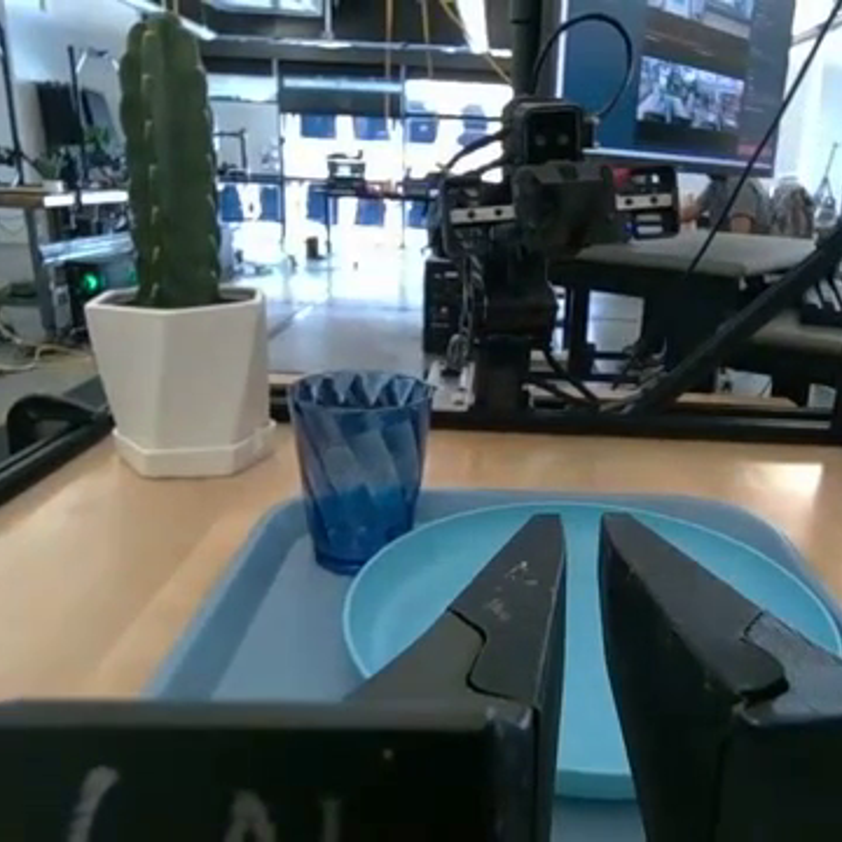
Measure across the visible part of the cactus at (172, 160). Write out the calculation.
Real size ~ 6.1 cm
Opposite edges: (129, 164), (213, 158)
Size in pixels = sqrt((213 - 129)**2 + (164 - 158)**2) = 84 px
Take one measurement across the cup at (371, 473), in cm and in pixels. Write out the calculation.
Real size ~ 7.1 cm
Opposite edges: (302, 473), (422, 473)
Size in pixels = 422 - 302 = 120 px
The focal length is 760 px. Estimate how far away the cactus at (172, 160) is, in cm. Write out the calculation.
Depth = focal length * real size / size in pixels = 760 * 6.1 / 84 = 55.2 cm
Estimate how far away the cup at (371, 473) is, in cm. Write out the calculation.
Depth = focal length * real size / size in pixels = 760 * 7.1 / 120 = 45.0 cm
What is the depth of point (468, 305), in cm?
73.0
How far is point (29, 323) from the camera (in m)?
4.530
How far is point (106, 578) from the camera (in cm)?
45.9
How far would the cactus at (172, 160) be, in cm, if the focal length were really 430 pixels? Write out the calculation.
Depth = focal length * real size / size in pixels = 430 * 6.1 / 84 = 31.2 cm
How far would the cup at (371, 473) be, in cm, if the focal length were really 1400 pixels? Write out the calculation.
Depth = focal length * real size / size in pixels = 1400 * 7.1 / 120 = 82.8 cm
